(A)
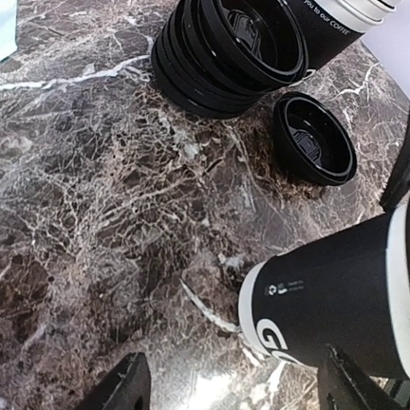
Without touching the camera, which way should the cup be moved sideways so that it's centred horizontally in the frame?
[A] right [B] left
B
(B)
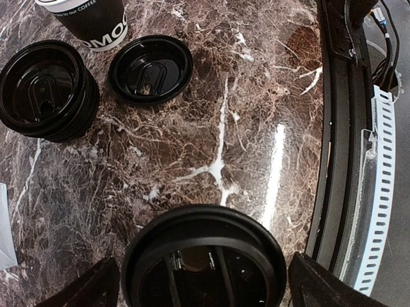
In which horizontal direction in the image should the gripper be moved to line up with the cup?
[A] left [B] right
A
